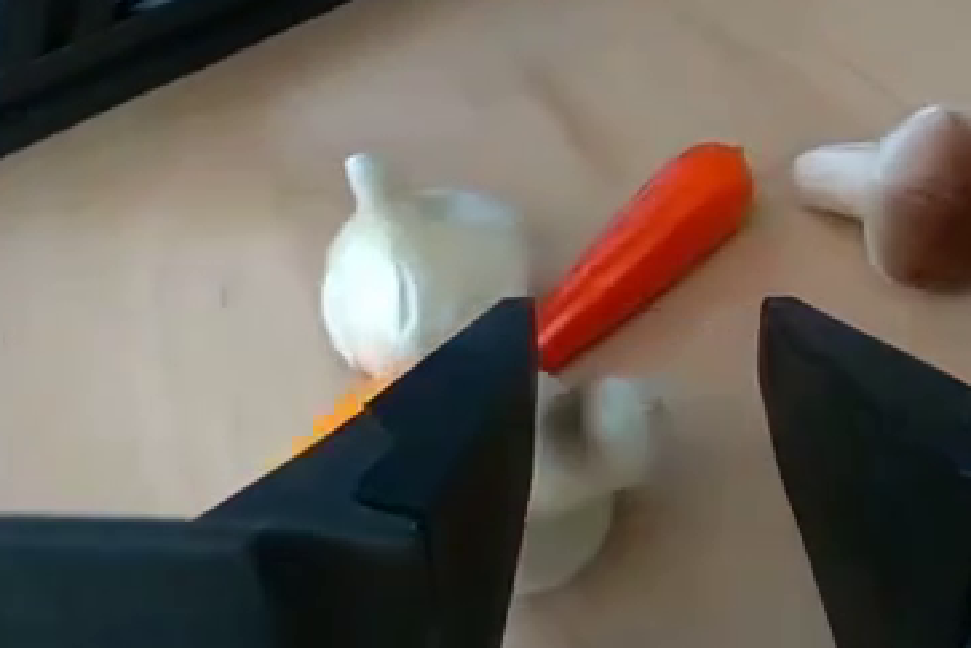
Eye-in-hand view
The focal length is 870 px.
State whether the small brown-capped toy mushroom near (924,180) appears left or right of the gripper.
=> right
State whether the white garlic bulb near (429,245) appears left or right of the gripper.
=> left
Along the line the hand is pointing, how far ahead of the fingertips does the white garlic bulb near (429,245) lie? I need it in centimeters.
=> 2.8
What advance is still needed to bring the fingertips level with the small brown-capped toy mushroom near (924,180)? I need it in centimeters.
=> 2.2
